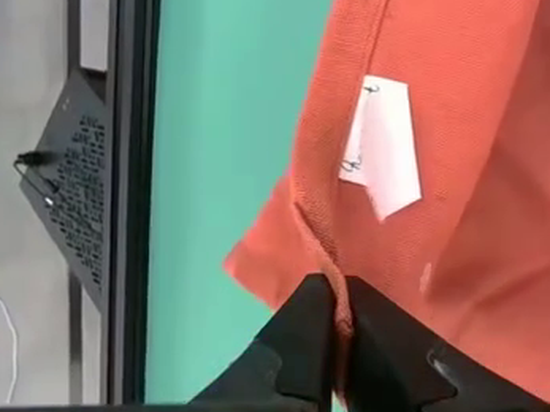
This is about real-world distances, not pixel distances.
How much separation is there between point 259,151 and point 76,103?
0.567 m

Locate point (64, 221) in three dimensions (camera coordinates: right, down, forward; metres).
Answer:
(-0.307, 0.022, 0.754)

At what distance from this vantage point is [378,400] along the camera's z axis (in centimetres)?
7.4

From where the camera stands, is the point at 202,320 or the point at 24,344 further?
the point at 24,344

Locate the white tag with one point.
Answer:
[382, 148]

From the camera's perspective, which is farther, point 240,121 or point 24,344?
point 24,344

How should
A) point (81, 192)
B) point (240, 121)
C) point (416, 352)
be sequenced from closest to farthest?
point (416, 352) → point (240, 121) → point (81, 192)

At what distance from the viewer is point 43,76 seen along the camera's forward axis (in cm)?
160.3

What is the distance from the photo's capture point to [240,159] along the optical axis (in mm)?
256

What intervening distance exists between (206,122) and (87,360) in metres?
1.494

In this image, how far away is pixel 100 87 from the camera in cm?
70.5

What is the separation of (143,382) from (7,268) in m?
1.750

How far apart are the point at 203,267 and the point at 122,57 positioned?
11.6 cm

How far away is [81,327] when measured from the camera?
157.1 centimetres

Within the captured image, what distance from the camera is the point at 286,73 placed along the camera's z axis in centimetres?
24.0

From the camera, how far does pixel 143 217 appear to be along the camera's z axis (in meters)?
0.278

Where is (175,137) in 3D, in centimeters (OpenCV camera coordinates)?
(-5.3, -3.6, 27.3)

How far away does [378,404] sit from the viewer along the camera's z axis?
0.074m
